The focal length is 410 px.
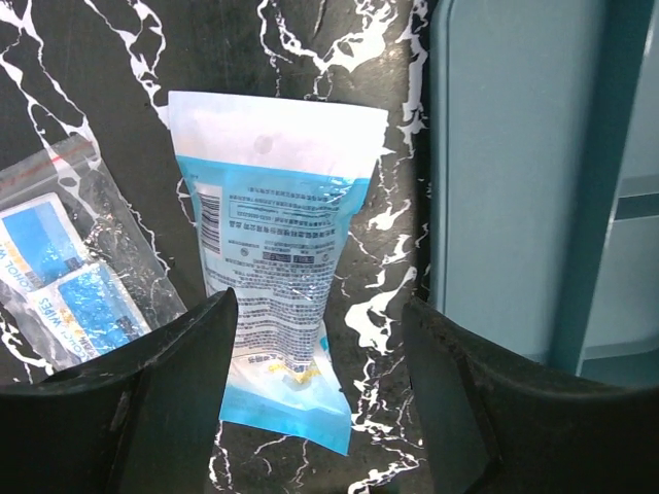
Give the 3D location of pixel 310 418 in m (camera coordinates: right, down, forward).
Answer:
(-0.006, 0.085, 0.204)

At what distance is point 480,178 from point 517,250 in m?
0.05

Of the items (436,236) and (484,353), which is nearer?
(484,353)

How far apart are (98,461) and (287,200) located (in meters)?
0.12

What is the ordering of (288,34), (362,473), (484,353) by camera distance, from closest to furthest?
(484,353) < (288,34) < (362,473)

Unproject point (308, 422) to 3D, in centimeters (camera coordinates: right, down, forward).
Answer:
(-0.7, 8.8, 20.5)

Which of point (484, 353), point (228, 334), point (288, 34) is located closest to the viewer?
point (484, 353)

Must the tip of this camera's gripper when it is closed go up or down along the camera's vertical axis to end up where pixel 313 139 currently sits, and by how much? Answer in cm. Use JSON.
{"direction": "up", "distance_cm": 6.1}

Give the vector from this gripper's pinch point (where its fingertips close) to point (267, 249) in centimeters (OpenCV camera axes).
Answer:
(-2.1, -1.9, 2.1)

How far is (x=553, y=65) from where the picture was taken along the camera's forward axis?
17.3 cm

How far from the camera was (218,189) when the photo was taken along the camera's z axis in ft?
0.55

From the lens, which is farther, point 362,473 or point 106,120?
point 362,473

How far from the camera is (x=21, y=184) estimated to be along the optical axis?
0.18 metres

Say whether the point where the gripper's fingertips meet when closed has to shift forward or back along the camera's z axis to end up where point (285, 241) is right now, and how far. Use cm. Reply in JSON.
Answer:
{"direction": "forward", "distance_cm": 1.9}

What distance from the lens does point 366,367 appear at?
0.24 m

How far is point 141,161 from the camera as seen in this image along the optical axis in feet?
0.60

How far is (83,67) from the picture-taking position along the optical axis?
0.545 ft

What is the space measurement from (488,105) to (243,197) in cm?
11.5

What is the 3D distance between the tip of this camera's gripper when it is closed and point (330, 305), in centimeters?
7.2

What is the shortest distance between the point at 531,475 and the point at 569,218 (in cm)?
17.6

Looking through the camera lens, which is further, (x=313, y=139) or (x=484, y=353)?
(x=313, y=139)

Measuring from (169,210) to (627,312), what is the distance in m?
0.26

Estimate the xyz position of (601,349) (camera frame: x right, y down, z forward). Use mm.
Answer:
(168, 60, 240)

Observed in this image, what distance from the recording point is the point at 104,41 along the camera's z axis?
0.533 ft

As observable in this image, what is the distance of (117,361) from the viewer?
0.08 metres

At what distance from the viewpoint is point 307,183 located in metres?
0.16

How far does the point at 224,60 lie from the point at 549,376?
0.527 feet
